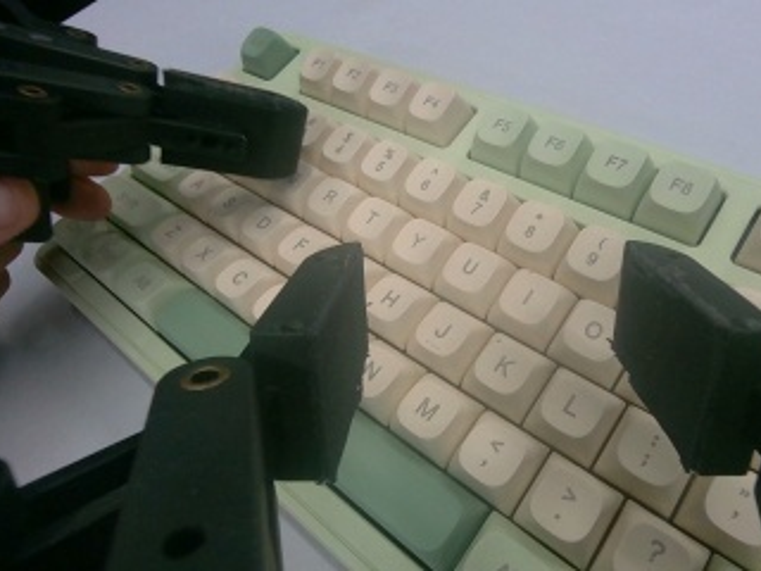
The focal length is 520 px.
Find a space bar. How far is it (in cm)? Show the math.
Pixel: (426, 510)
Opposite edges: (380, 525), (427, 462)
Apparent size = sqrt((427 - 380)**2 + (525 - 462)**2) = 79 px
Actual size ~ 1.7 cm
Distance from the camera = focal length * actual size / apparent size = 520 * 1.7 / 79 = 11.2 cm
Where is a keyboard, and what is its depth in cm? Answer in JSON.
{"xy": [510, 472], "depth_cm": 11.4}
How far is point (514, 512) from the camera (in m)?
0.113
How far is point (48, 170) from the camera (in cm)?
12.6
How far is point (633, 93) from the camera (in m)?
0.213
